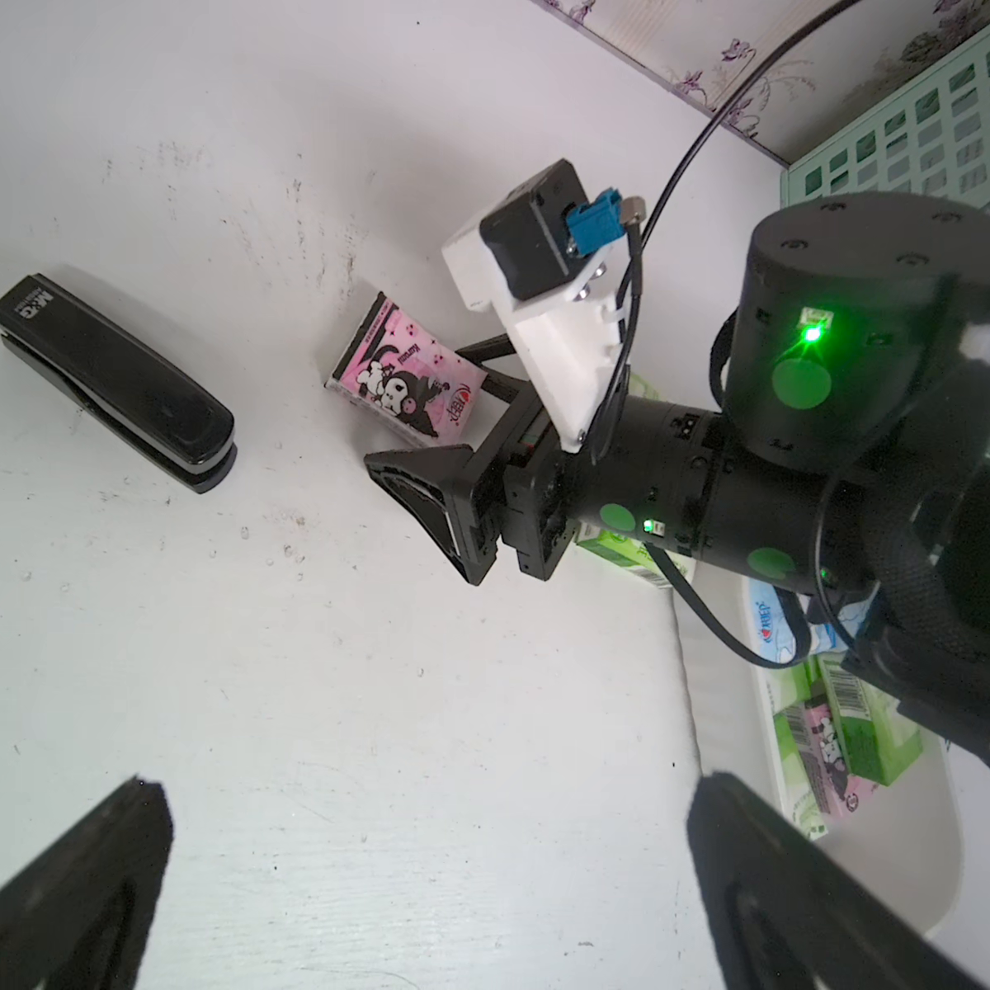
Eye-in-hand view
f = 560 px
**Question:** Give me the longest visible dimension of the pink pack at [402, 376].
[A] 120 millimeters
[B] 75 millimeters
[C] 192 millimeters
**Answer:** B

